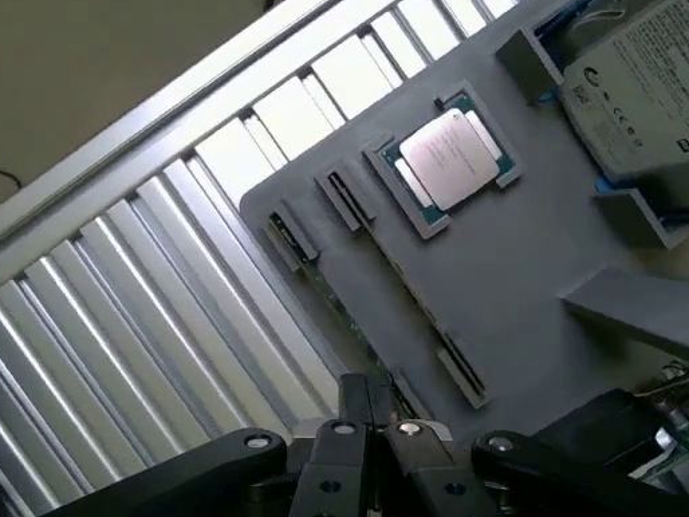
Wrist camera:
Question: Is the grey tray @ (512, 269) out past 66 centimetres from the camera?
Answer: nope

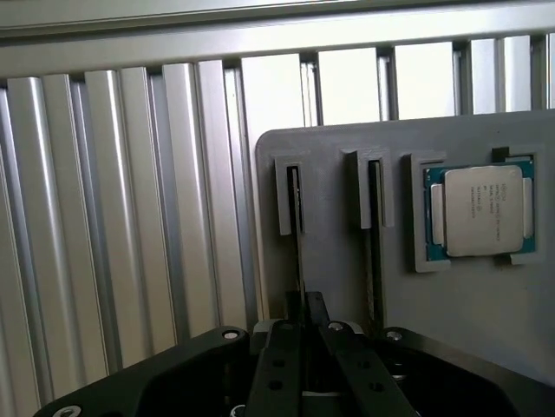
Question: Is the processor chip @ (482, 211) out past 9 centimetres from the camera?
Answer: yep

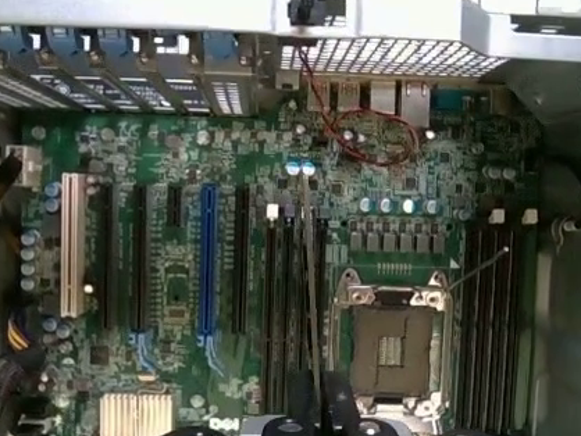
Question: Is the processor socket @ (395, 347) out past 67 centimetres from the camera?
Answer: nope

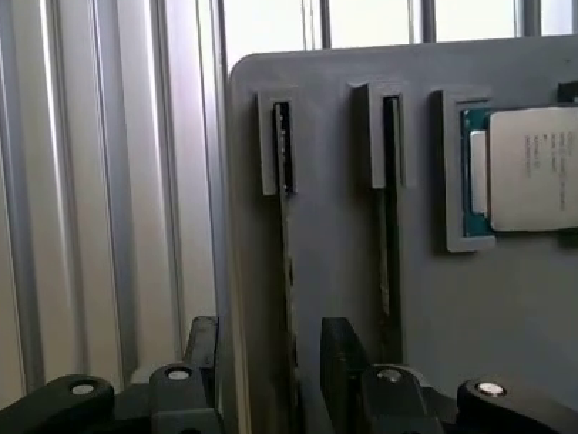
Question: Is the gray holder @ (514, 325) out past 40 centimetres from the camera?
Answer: nope

